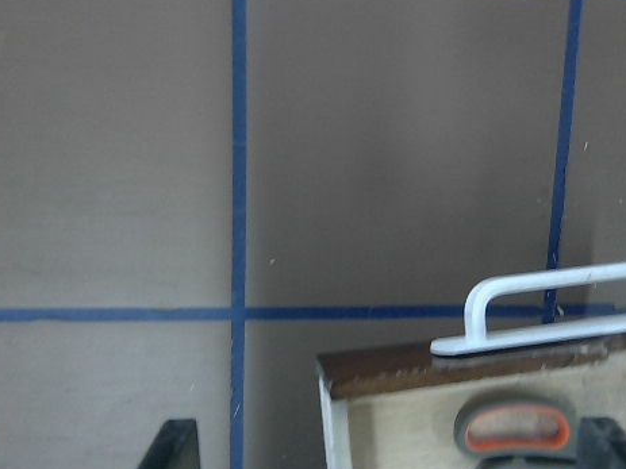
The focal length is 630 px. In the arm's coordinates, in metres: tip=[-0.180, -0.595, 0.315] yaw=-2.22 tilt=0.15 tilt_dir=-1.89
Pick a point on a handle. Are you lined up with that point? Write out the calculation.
Handle: at (476, 339)
Spot straight below the gripper: (308, 257)
Offset right in the picture ~ 0.079 m
Offset up in the picture ~ -0.027 m
Picture right, in the arm's axes = (cos(yaw), sin(yaw)) = (cos(-2.22), sin(-2.22)) = (-0.605, -0.797)
Picture up, in the arm's axes = (-sin(yaw), cos(yaw)) = (0.797, -0.605)
Move = offset right * picture right + offset up * picture up = 0.079 * (-0.605, -0.797) + (-0.027) * (0.797, -0.605) = (-0.069, -0.047) m
Goal = tip + move = (-0.180, -0.595) + (-0.069, -0.047) = (-0.249, -0.642) m
Length of the move = sqrt((-0.069)**2 + (-0.047)**2) = 0.083 m
Lined up (within 0.02 m)? 0.083 >= 0.02, so no
